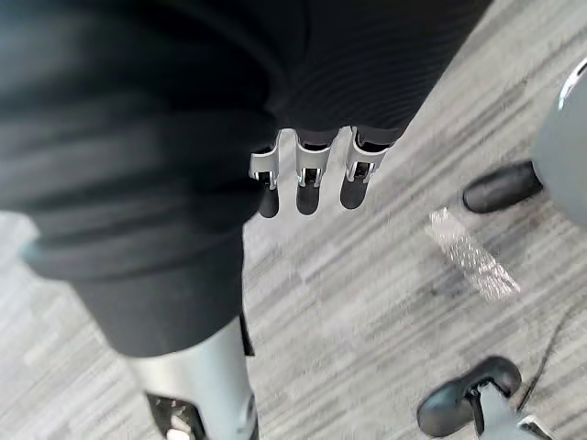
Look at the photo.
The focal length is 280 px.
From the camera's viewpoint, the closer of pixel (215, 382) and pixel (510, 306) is pixel (215, 382).
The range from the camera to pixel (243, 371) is 0.082 m.
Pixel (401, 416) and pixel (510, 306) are 0.288 m apart.
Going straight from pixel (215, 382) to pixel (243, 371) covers 0.011 m.
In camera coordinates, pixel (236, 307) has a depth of 0.072 m.
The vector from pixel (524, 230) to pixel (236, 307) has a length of 0.605 m.
